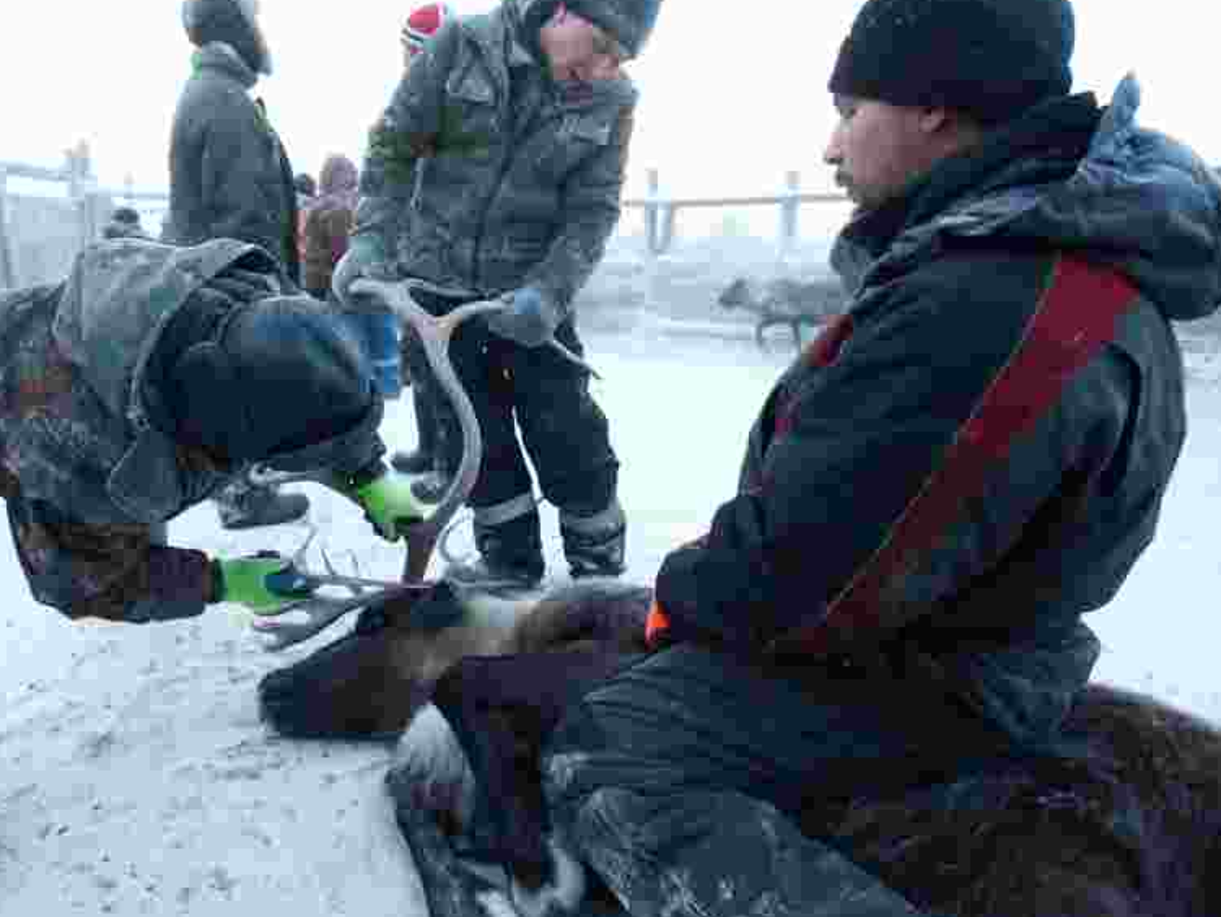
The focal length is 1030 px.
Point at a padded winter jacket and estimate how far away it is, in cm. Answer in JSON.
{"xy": [975, 419], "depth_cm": 99.3}
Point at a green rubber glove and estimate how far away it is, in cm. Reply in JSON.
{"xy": [259, 580], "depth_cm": 163.4}
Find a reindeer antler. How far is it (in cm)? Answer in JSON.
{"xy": [450, 499], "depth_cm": 184.4}
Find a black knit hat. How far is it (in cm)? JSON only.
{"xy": [961, 35], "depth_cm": 109.0}
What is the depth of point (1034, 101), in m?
1.104
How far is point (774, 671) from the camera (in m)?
1.207
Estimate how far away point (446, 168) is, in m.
2.219
